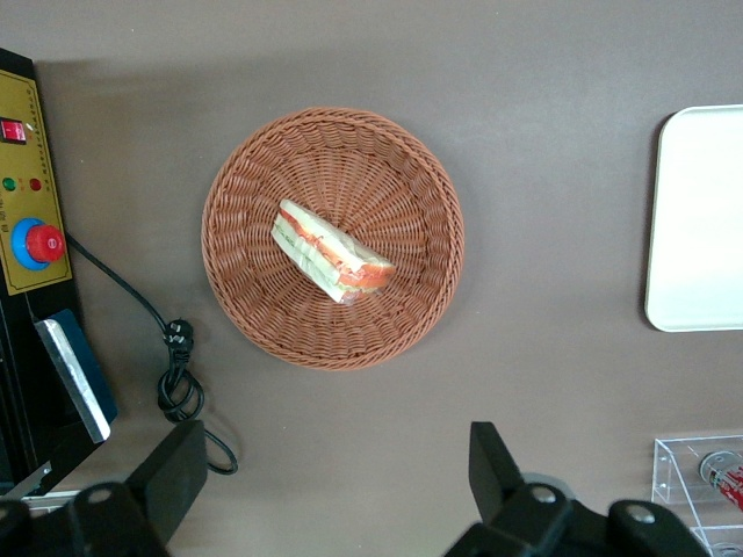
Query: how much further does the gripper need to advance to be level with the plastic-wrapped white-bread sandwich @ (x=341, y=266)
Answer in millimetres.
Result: 280 mm
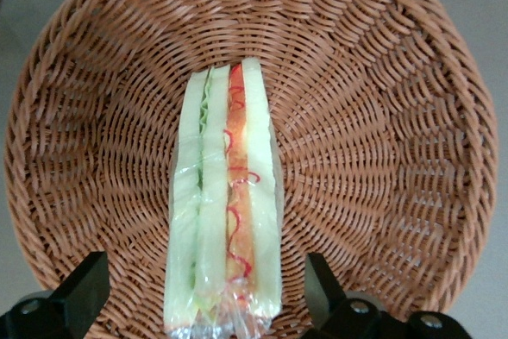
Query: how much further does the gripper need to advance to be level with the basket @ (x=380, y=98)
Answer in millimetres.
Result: 79 mm
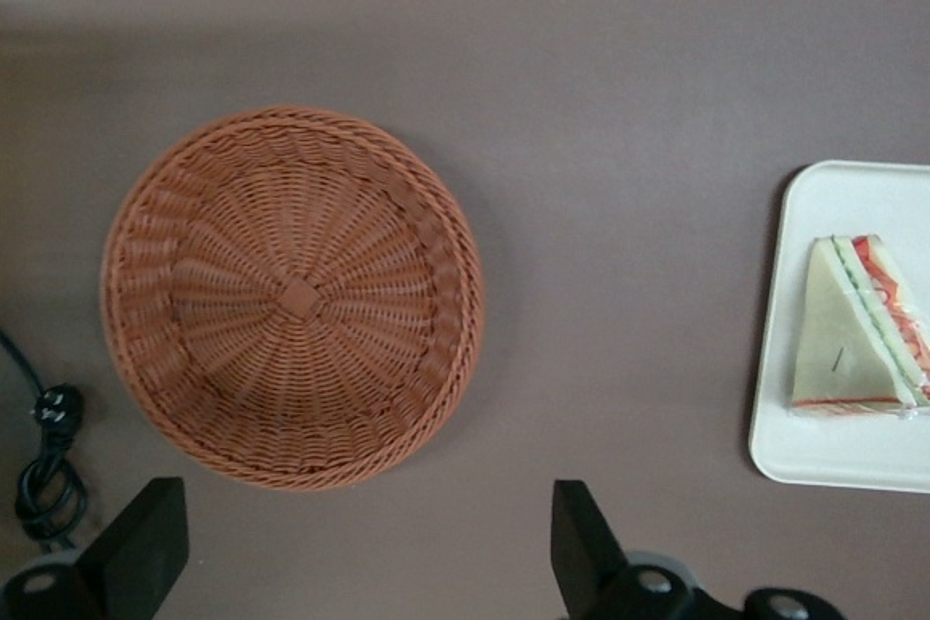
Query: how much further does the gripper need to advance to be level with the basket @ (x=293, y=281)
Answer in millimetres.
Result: 349 mm
